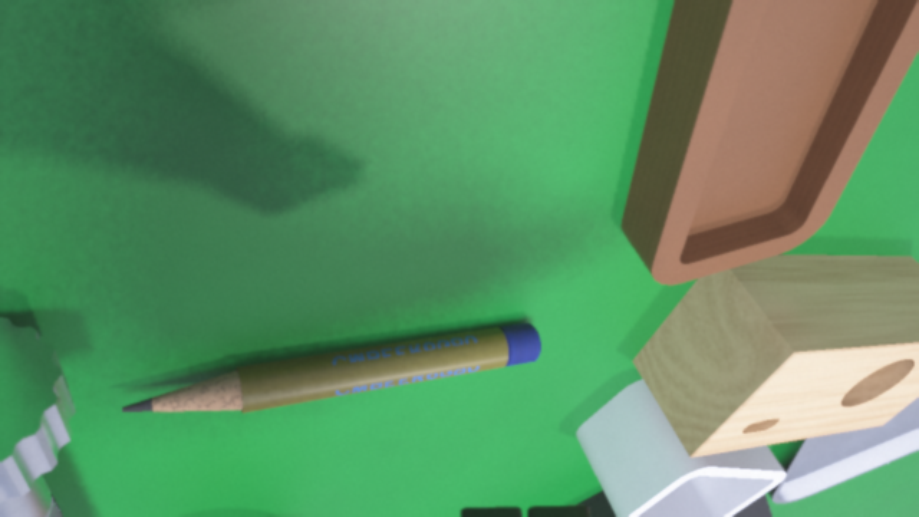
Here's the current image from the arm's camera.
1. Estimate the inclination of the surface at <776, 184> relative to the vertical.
roughly 90°
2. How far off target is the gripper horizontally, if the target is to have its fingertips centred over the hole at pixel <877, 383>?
roughly 17.2cm
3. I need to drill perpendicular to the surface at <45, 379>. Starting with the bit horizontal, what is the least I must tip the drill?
roughly 0°
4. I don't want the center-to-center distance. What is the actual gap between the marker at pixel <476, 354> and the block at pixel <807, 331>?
roughly 5.6cm
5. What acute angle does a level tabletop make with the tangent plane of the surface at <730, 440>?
roughly 0°
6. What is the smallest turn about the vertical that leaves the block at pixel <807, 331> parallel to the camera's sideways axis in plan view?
roughly 22°
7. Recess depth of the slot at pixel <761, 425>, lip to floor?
roughly 0.3cm
